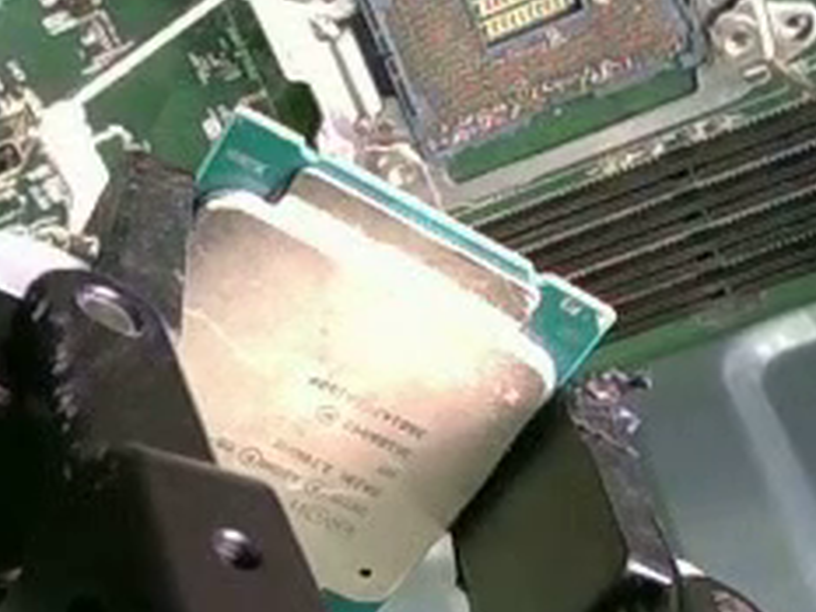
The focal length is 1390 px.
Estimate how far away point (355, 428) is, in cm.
14.8
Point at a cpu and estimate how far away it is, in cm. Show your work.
Location: (369, 403)
Edges: (189, 232), (484, 473)
Size in pixels = √((484 − 189)² + (473 − 232)²) = 381 px
Actual size ≈ 4.2 cm
Depth = focal length × actual size ÷ size in pixels = 1390 × 4.2 ÷ 381 = 15.3 cm
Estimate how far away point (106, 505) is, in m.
0.093
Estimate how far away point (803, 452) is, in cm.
27.6
